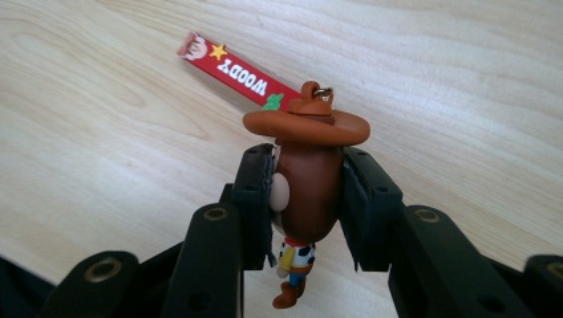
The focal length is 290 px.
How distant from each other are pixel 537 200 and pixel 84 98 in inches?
11.59

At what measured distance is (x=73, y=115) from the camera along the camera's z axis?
0.192 m

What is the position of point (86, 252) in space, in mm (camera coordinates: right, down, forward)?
(-129, 63, 191)

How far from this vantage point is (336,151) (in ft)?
0.305

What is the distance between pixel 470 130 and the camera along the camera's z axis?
17.6cm

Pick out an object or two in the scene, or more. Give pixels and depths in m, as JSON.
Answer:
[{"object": "table", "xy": [430, 73], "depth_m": 0.177}, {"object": "red strap", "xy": [241, 74], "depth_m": 0.177}]

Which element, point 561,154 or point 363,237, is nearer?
point 363,237

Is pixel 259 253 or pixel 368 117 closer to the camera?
pixel 259 253

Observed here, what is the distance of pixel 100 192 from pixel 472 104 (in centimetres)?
24.4

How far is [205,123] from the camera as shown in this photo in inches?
7.33

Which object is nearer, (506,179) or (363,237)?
(363,237)

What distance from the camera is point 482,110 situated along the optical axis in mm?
175

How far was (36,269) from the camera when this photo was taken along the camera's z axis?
0.193 meters

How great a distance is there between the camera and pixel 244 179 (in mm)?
80

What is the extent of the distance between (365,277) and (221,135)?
12.8cm

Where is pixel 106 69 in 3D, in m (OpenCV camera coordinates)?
(-0.116, -0.059, 0.190)

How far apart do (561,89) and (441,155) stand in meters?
0.080

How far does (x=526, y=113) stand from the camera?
0.571 ft
